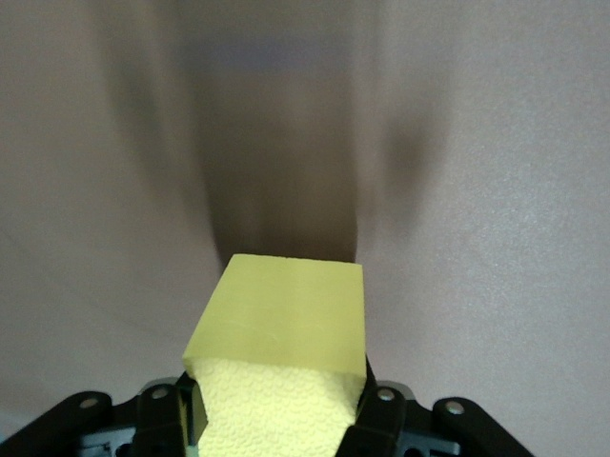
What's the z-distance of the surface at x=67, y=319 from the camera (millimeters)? Depth: 271 millimeters.
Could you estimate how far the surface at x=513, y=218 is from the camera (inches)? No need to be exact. About 6 inches.
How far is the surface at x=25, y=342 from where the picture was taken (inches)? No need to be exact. 12 inches or so.
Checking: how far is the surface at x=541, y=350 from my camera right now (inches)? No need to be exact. 7 inches, roughly.
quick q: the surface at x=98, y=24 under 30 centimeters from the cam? Yep
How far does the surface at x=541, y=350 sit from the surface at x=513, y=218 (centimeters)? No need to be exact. approx 7 centimeters
